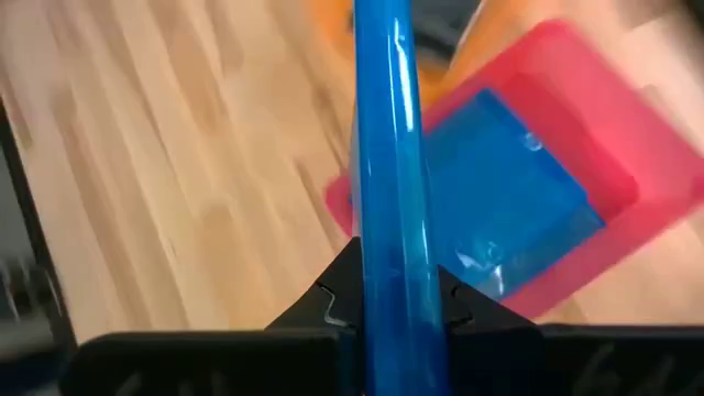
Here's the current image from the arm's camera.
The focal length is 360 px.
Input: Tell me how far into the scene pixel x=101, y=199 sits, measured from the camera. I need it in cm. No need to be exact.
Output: 41 centimetres.
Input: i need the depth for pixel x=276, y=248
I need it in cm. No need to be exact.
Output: 38 centimetres.
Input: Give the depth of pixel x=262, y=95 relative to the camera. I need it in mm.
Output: 403 millimetres.
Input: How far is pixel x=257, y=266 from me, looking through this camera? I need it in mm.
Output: 378 millimetres.
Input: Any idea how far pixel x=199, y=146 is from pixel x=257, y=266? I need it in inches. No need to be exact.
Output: 6 inches.
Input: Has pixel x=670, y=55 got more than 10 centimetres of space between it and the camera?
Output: Yes.
